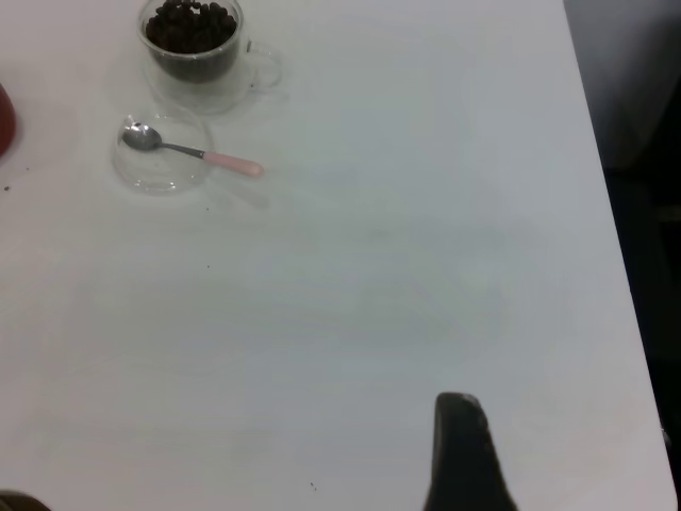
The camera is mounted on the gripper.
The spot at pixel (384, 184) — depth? 55.8 cm
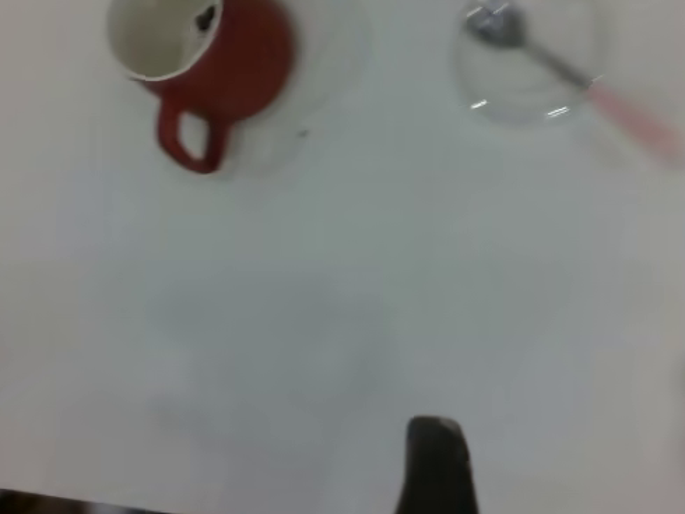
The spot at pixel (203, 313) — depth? 54.4 cm
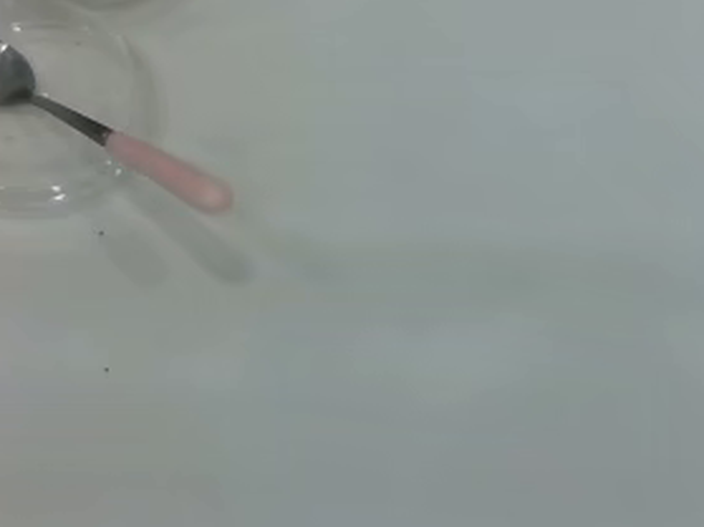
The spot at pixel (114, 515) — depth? 48.9 cm
